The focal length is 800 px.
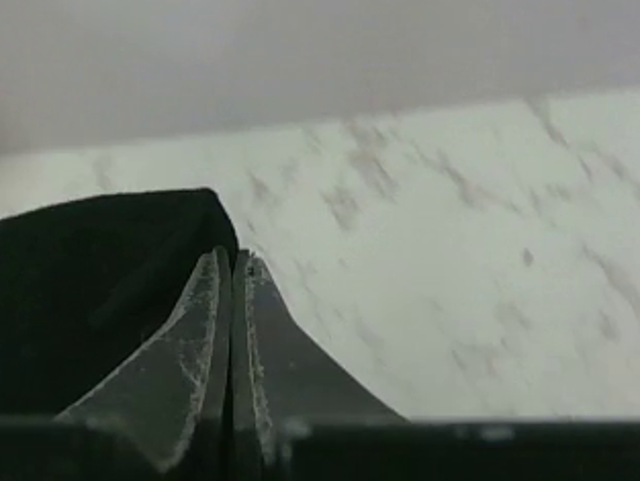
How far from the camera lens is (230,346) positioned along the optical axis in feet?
0.330

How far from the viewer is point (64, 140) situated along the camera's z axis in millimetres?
812

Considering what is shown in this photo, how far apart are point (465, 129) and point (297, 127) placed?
159 millimetres

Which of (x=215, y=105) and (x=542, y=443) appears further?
(x=215, y=105)

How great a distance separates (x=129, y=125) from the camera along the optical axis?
2.593 feet

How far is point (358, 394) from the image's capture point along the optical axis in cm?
8.6

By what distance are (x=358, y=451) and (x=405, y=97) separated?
0.728 meters

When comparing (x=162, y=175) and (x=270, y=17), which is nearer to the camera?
(x=270, y=17)

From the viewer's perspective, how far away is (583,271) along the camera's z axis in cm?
62.1

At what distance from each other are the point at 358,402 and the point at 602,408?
0.515 meters

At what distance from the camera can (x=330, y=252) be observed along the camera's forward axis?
67.6cm

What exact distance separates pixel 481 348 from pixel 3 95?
0.513 meters

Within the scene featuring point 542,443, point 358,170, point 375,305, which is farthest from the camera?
point 358,170

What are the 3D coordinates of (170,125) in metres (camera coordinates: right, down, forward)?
(-0.150, -0.115, 0.788)

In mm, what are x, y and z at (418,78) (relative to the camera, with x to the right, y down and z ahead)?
(88, -147, 726)

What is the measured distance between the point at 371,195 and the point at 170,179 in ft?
0.652

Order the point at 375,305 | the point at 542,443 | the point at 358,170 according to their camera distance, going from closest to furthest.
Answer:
1. the point at 542,443
2. the point at 375,305
3. the point at 358,170

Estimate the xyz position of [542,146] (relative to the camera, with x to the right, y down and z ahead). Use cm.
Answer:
(19.0, -8.2, 70.2)

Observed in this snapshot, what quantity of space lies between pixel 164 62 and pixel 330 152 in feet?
0.575

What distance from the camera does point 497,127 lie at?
724mm

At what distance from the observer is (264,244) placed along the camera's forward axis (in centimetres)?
69.5

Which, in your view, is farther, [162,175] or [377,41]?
[162,175]

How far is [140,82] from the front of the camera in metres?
0.744
